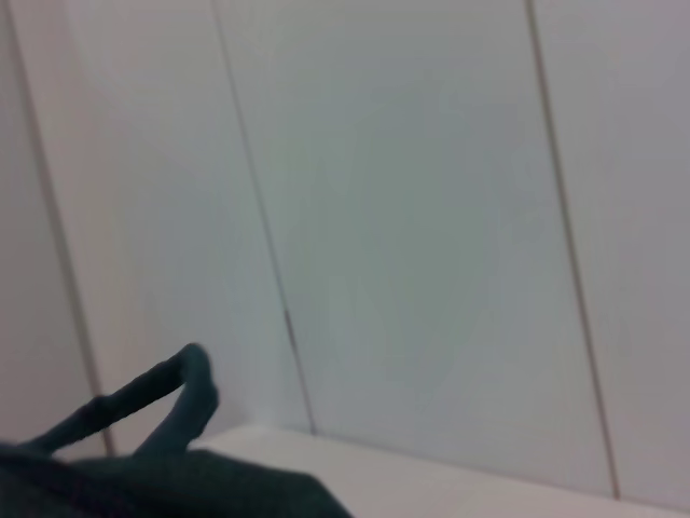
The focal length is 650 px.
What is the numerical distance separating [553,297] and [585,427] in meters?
0.099

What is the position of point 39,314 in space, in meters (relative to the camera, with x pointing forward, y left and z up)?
(1.360, 0.647, -0.110)

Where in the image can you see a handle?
[163, 394]

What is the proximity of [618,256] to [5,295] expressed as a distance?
1.263m

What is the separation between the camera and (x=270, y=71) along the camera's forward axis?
2.168 ft

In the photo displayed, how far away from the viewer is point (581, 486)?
0.497 m

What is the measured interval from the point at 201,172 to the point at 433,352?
1.311ft

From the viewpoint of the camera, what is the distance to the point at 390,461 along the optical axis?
0.637 metres

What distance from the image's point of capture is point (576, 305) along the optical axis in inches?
18.04

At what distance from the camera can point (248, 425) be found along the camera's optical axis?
0.861m

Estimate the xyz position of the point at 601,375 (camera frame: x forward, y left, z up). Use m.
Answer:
(0.458, -0.173, -0.079)

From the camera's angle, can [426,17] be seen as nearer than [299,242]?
Yes

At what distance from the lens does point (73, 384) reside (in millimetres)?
1380

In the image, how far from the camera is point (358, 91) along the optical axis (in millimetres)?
569

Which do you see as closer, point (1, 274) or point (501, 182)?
point (501, 182)

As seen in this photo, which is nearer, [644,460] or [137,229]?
[644,460]

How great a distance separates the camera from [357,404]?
681 mm

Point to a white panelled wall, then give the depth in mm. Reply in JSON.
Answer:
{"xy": [431, 216], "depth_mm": 538}

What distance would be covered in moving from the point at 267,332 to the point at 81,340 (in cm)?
72.3
